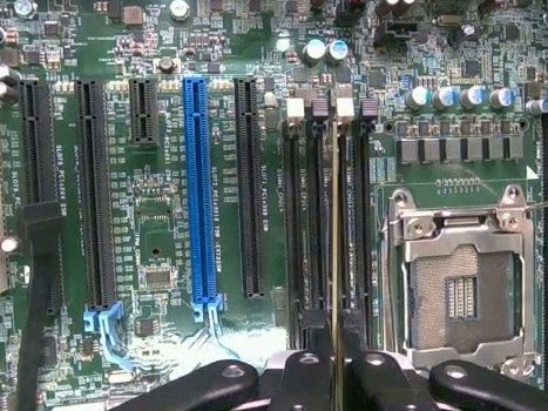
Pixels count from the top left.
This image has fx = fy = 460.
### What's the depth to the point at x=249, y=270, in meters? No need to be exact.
0.20 meters

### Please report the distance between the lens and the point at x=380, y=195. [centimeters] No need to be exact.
21 centimeters

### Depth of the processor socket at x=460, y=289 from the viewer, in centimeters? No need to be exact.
21 centimeters

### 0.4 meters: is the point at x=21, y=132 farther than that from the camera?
no

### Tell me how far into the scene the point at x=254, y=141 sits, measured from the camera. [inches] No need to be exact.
8 inches

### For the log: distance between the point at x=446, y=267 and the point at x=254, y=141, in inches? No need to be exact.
4 inches

